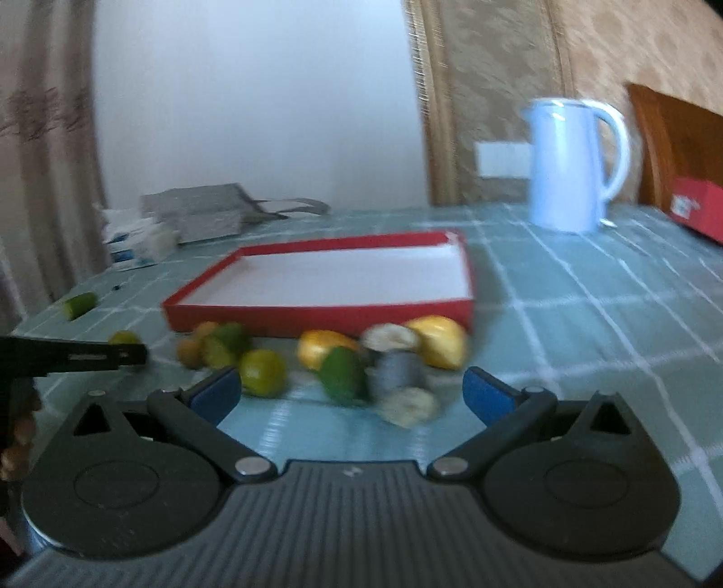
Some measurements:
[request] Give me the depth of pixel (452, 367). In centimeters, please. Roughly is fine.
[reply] 23 cm or so.
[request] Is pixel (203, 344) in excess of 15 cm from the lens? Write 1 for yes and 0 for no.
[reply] 1
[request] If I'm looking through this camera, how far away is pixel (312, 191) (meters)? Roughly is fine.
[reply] Maybe 0.94 m.
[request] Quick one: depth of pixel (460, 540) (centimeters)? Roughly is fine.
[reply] 4 cm from the camera.
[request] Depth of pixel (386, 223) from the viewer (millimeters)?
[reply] The camera is 642 mm from pixel (386, 223).
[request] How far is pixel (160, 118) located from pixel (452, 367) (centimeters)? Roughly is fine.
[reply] My estimate is 119 cm.
